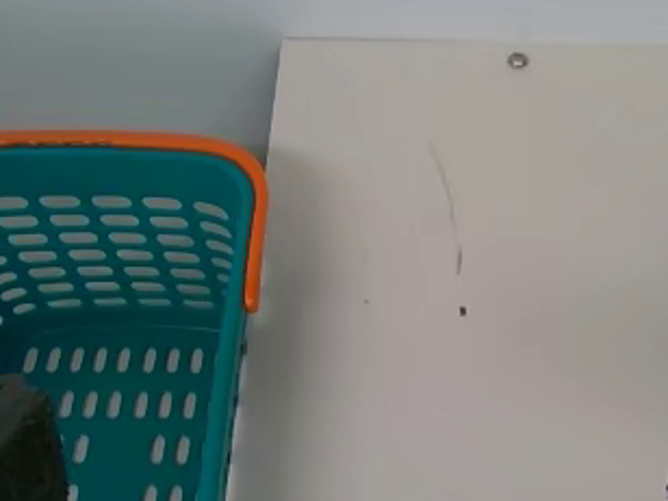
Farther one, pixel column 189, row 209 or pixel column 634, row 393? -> pixel column 189, row 209
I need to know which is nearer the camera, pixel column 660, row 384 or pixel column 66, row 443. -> pixel column 660, row 384
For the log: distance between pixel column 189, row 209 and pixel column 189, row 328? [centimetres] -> 13.9
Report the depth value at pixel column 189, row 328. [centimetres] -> 68.3
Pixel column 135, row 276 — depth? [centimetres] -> 65.1
